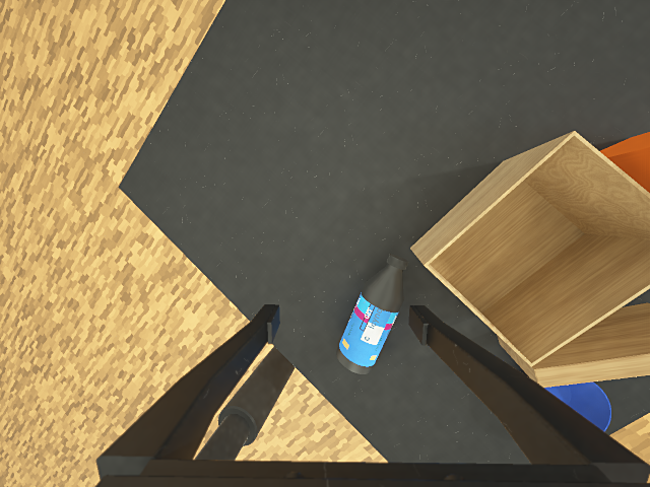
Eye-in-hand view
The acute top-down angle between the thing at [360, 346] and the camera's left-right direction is 69°.
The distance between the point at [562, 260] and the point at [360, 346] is 11.9 in.
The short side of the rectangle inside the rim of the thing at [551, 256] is 5.7 in.
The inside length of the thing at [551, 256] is 6.8 in.
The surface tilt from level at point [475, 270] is 0°.
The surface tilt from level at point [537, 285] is 90°.
